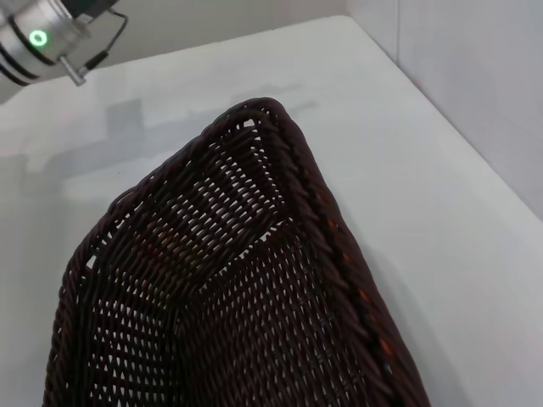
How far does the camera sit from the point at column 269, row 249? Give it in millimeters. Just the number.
425
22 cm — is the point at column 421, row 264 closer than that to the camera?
No
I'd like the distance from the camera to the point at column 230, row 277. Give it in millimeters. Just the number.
426
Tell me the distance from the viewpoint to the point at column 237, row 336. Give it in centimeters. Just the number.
38.9
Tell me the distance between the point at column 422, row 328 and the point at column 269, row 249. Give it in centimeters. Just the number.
13.3
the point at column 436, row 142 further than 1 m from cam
No
